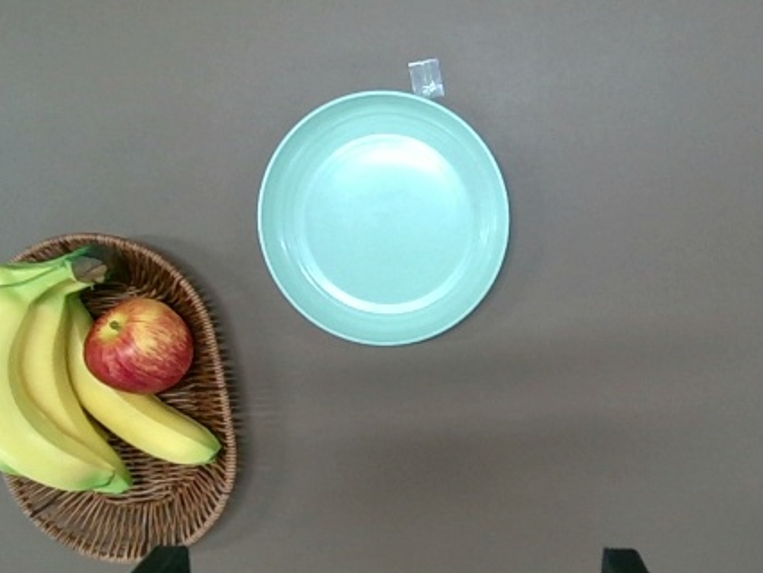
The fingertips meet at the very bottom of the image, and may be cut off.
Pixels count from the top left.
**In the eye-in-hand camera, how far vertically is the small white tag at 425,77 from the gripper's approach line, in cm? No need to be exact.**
up: 20

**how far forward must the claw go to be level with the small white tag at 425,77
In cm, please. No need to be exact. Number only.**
40

